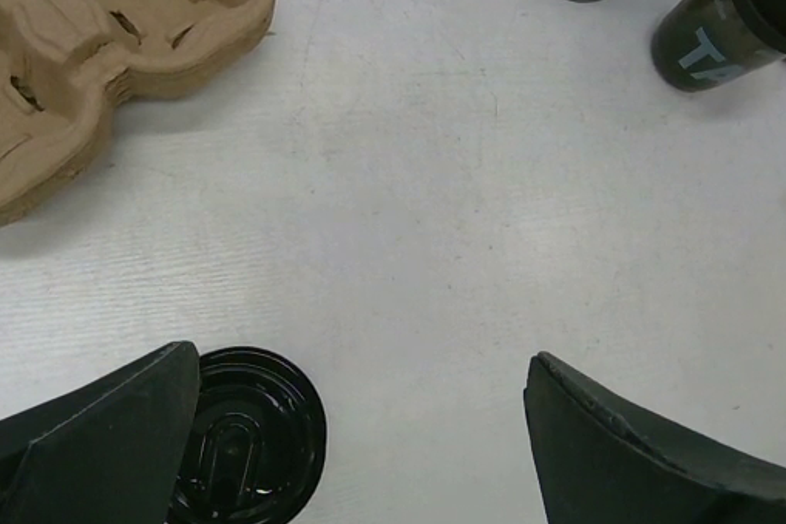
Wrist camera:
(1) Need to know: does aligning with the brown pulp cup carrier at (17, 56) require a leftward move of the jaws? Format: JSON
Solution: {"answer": true}
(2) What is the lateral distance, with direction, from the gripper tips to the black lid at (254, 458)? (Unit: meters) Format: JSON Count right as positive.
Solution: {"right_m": -0.060}
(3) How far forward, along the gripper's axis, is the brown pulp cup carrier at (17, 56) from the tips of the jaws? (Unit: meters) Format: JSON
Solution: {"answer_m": 0.186}
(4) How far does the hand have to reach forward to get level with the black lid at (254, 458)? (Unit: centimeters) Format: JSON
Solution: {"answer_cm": 4.7}
